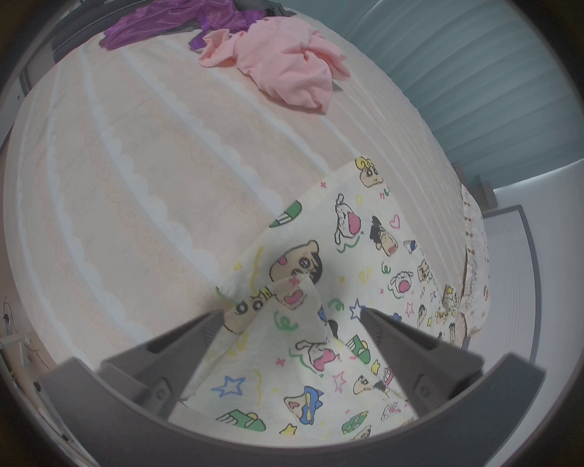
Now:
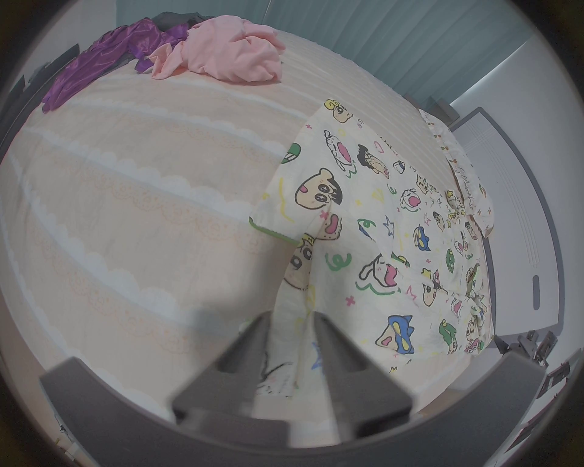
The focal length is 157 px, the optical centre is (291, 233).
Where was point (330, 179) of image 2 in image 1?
[315, 253]
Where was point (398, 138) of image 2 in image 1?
[423, 215]
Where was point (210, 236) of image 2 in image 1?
[166, 274]
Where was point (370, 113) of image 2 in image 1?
[406, 179]
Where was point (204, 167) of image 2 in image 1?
[187, 201]
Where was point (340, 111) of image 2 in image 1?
[369, 174]
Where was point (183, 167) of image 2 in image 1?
[169, 192]
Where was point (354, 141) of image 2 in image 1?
[369, 211]
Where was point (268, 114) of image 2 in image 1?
[286, 153]
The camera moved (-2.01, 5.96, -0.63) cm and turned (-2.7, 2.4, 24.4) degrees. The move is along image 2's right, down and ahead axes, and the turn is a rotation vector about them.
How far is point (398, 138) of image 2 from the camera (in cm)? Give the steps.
Match in image 1: (423, 215)
Lens distortion: too large to triangulate
Depth ≈ 29.1 cm
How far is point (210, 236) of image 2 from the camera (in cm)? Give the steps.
Match in image 1: (166, 274)
Lens distortion: too large to triangulate
Depth ≈ 10.0 cm
